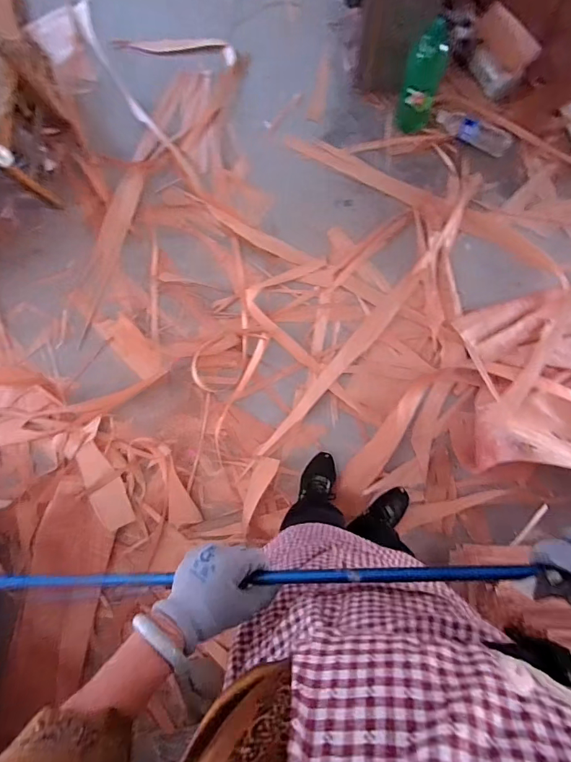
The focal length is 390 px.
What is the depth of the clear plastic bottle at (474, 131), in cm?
115.5
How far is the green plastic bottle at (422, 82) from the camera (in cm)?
104.7
